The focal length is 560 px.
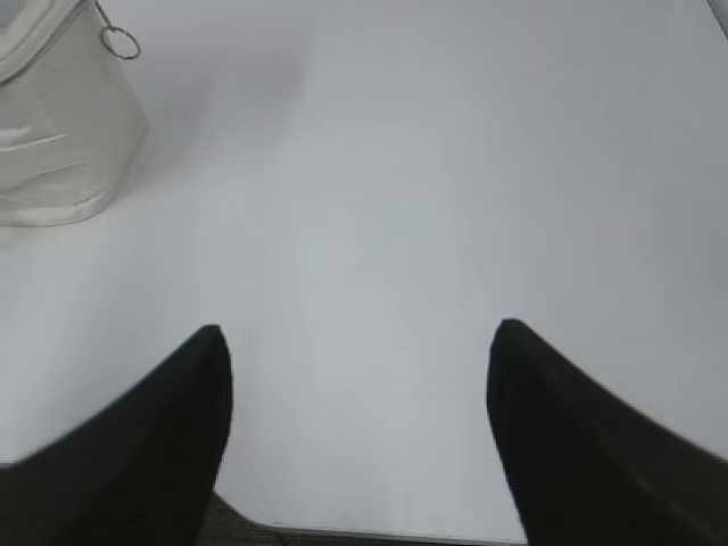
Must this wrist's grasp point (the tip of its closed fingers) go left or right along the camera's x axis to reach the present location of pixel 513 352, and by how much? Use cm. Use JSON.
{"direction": "right", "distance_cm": 2.9}

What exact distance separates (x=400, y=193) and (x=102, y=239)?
0.230m

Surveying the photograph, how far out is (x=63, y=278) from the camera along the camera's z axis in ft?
1.350

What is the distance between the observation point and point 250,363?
361 mm

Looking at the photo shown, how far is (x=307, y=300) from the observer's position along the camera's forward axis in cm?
38.3

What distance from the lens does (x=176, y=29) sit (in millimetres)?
579

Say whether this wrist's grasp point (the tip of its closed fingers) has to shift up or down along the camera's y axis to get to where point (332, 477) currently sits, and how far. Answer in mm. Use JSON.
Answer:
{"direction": "down", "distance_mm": 102}

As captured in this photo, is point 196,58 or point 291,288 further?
point 196,58

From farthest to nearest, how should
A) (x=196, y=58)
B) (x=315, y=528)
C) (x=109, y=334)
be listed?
(x=196, y=58) > (x=109, y=334) > (x=315, y=528)

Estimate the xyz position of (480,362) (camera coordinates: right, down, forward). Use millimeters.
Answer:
(71, 69, 349)

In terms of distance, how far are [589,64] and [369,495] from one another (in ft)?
1.329

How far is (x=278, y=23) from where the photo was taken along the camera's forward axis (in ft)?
1.867

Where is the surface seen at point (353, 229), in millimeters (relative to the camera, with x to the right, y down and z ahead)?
(-10, -17, 414)

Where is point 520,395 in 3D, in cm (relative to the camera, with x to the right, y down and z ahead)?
(2.8, 2.6, 10.0)

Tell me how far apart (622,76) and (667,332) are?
0.243 meters

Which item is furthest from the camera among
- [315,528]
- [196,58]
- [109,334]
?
[196,58]

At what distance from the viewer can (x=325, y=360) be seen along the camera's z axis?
35.7 cm

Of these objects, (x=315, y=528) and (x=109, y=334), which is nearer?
(x=315, y=528)

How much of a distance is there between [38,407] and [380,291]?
0.756 ft

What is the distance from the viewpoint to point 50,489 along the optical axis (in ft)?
0.217

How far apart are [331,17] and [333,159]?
0.197 meters

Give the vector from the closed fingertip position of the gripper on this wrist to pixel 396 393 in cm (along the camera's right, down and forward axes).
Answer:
(1.9, 6.1, 22.0)

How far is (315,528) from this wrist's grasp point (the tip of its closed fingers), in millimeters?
220

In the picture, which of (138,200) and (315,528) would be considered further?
(138,200)

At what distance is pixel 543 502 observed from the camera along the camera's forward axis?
0.093 meters

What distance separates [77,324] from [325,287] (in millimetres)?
173

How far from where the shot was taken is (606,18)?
1.741ft
